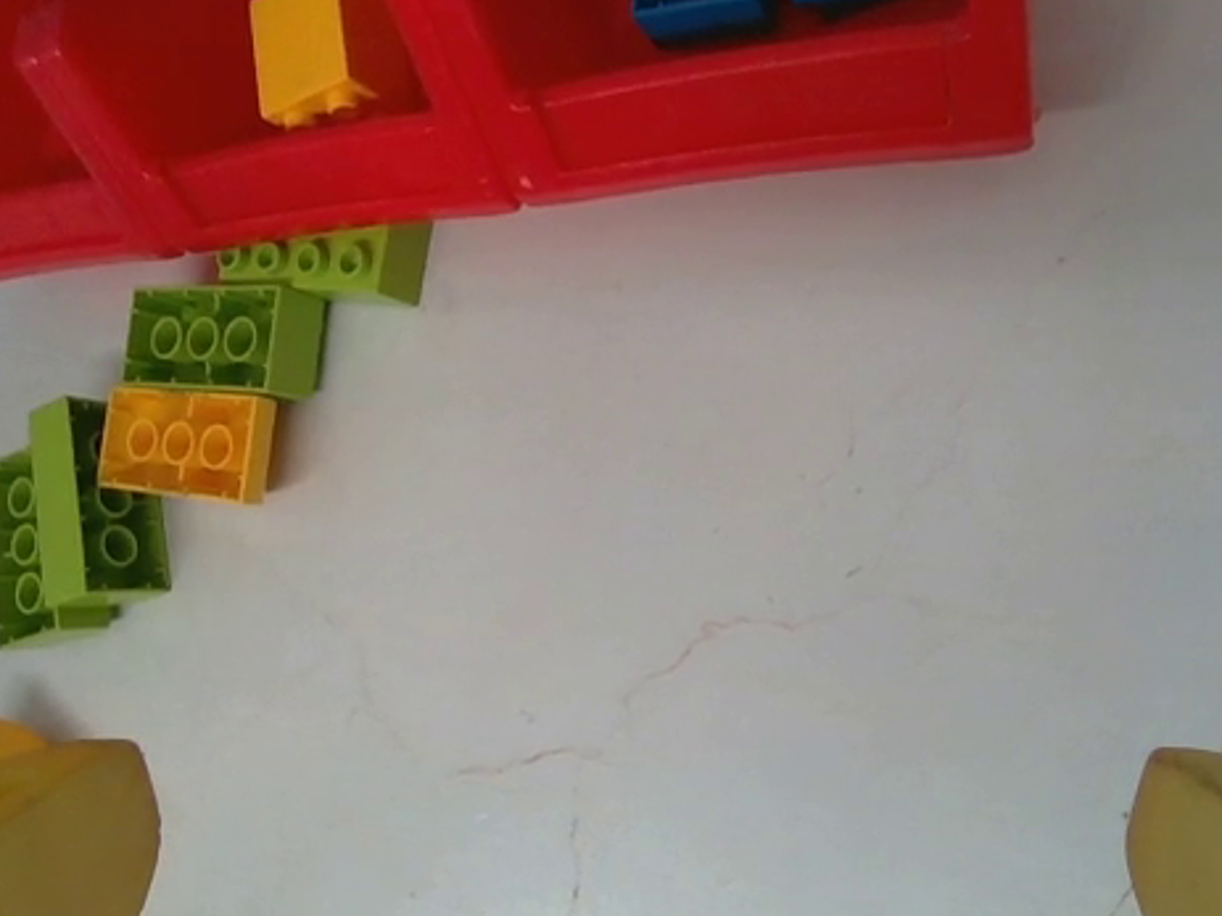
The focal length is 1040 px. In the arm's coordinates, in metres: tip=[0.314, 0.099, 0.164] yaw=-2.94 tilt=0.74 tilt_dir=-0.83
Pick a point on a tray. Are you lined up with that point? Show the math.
Tray: pixel (766, 122)
Going straight down, the gripper lands at: (931, 673)
Offset right in the picture ≈ -0.023 m
Offset up in the picture ≈ 0.117 m
Picture right, in the arm's axes = (cos(yaw), sin(yaw)) = (cos(-2.94), sin(-2.94)) = (-0.980, -0.200)
Picture up, in the arm's axes = (-sin(yaw), cos(yaw)) = (0.200, -0.980)
Move = offset right · picture right + offset up · picture up = -0.023 · (-0.980, -0.200) + 0.117 · (0.200, -0.980) = (0.046, -0.110) m
Target = tip + move = (0.314, 0.099) + (0.046, -0.110) = (0.360, -0.011) m
Length of the move = √(0.046² + (-0.110)²) = 0.119 m
Lined up (within 0.02 m)? 0.119 ≥ 0.02, so no
